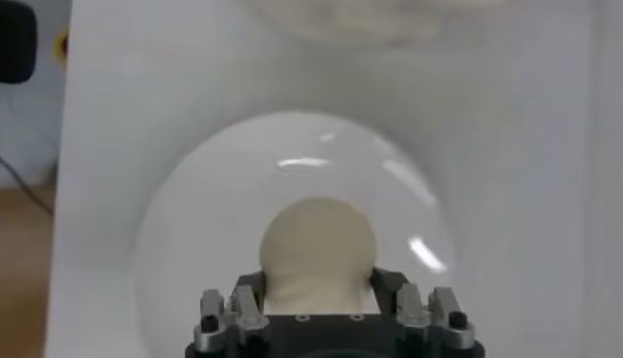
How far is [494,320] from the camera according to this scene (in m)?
0.434

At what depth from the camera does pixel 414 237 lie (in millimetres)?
396

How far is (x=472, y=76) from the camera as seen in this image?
17.31 inches

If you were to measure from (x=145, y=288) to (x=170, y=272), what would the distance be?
0.025 meters

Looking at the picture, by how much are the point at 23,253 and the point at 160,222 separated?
2.971ft

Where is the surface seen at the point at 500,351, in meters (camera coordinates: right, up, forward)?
(0.220, -0.202, 0.434)

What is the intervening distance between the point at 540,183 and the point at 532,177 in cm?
1.3

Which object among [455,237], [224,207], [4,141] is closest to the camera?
[224,207]

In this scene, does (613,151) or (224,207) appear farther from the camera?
(613,151)

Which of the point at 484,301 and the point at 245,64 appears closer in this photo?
the point at 245,64

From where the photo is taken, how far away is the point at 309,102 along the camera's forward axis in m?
0.394

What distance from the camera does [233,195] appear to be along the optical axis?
1.189 feet

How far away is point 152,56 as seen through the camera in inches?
14.22

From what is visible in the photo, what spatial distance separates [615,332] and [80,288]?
587 mm

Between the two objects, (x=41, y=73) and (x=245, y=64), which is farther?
(x=41, y=73)

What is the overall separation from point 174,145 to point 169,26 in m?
0.116

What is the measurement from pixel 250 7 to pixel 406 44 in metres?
0.172

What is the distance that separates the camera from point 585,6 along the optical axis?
1.576 ft

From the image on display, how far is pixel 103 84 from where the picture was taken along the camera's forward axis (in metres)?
0.350

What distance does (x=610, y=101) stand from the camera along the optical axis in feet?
1.532

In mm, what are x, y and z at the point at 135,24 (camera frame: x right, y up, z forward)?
(-169, 147, 360)

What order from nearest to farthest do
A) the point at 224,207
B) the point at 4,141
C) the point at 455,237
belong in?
the point at 224,207, the point at 455,237, the point at 4,141

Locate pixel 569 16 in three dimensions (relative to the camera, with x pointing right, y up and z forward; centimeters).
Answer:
(31.7, 19.9, 47.4)
